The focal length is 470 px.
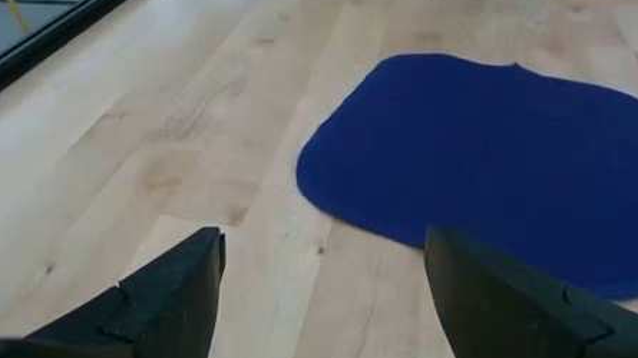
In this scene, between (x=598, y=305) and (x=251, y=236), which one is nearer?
(x=598, y=305)

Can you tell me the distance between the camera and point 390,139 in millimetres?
294

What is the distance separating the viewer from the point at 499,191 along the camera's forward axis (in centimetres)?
25.8

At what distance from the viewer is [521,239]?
0.233 metres

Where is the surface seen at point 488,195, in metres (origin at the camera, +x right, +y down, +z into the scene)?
(0.089, 0.008, 0.256)

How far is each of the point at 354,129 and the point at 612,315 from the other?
241 mm

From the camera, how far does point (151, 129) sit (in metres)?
0.314

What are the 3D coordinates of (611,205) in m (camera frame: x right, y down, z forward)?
(0.147, 0.013, 0.248)

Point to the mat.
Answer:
(503, 163)

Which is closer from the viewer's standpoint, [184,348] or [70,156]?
[184,348]

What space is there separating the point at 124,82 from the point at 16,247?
174mm

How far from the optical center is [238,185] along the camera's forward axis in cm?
27.0

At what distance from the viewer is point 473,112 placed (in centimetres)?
31.4

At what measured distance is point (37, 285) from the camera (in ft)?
0.717

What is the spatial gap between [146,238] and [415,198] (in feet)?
0.475

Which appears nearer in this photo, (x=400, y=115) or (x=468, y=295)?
(x=468, y=295)

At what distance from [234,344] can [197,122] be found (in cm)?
17.1

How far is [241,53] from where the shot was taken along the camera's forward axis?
1.294 feet
